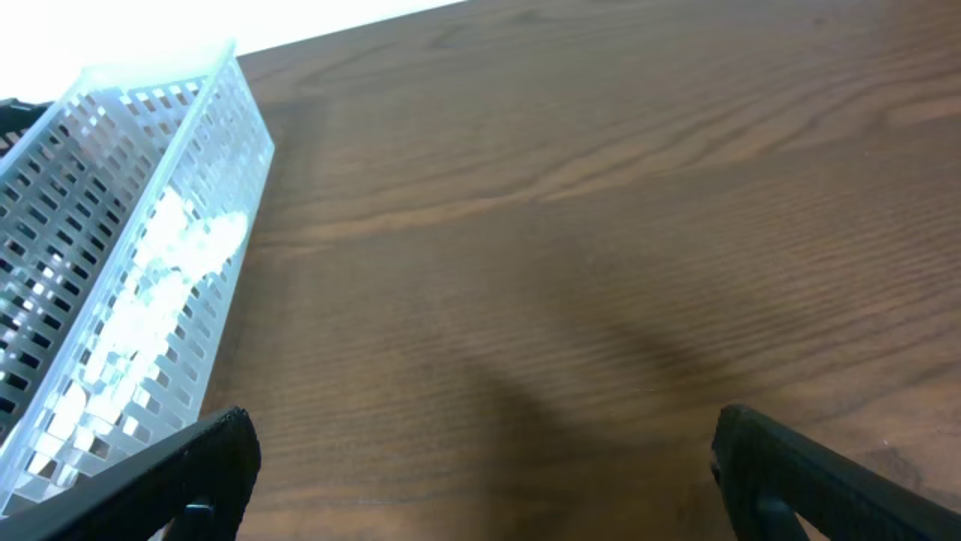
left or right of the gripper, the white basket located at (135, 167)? Should be left.
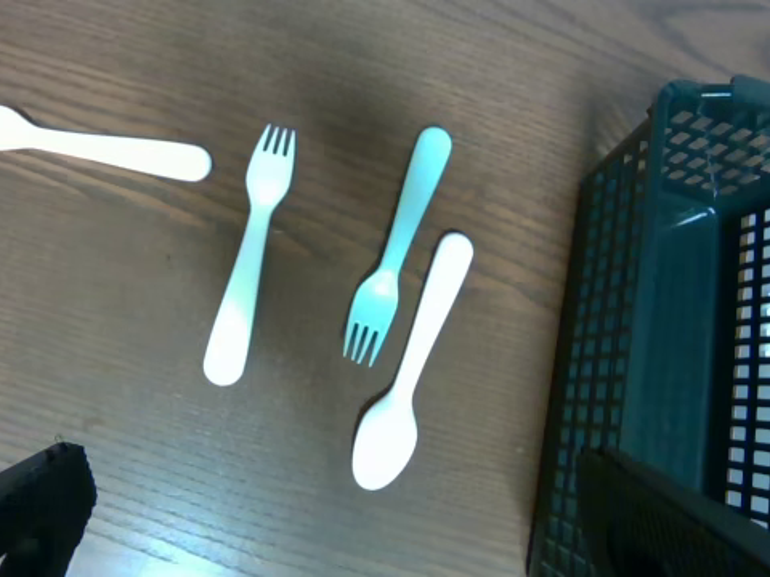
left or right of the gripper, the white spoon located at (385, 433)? Should be right.
